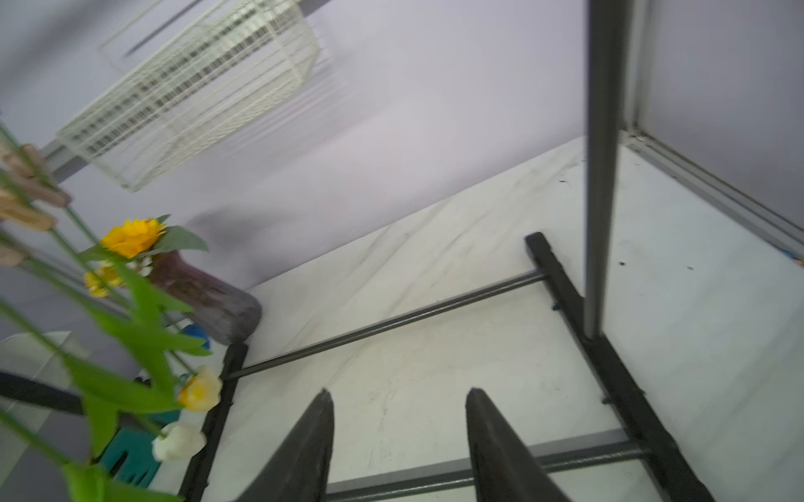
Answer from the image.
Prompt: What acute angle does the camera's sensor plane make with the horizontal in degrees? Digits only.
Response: 48

